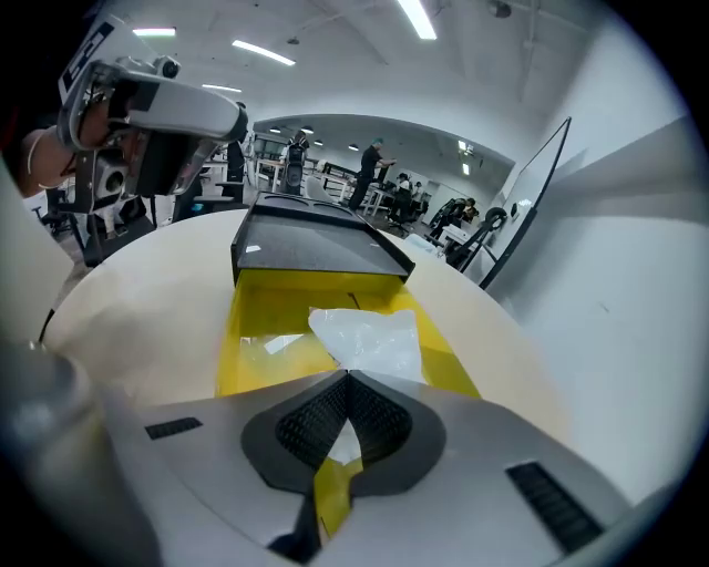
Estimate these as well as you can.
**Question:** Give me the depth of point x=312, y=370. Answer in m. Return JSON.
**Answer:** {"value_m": 0.140}

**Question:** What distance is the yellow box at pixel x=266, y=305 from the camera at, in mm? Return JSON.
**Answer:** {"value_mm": 174}

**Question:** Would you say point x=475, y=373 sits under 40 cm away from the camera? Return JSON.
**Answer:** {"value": true}

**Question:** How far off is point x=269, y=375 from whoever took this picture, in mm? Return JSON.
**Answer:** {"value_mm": 121}

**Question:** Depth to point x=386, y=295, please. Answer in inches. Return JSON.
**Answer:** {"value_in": 9.2}

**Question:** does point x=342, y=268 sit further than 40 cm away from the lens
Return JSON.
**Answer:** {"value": false}

